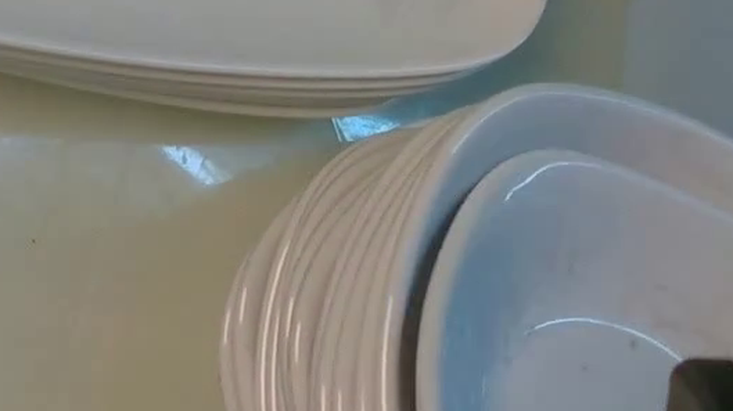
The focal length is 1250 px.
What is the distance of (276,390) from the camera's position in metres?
0.280

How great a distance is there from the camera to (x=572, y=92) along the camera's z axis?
285 mm

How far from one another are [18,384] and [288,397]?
7.6cm

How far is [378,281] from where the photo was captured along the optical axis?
0.256 metres

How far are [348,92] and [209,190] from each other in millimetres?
50

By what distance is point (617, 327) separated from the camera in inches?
11.90

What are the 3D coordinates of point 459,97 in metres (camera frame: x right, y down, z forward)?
(0.027, -0.032, 0.367)

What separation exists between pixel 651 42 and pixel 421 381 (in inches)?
8.10

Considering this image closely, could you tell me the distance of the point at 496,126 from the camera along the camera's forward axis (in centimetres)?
27.3

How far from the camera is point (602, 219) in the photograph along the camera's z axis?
0.986ft

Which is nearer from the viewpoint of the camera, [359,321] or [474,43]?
[359,321]

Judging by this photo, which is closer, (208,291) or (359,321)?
(359,321)

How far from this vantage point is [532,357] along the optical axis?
0.288 metres

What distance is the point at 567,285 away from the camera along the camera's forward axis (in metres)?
0.296

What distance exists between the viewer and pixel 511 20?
325 mm

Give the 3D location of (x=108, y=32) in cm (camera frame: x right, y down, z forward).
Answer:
(-5.9, -4.0, 28.4)

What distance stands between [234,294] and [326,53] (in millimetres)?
64

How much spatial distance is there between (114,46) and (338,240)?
0.223 ft

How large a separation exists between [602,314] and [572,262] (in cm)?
1.5

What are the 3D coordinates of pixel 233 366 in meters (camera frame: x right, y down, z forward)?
(-0.031, 0.038, 0.296)
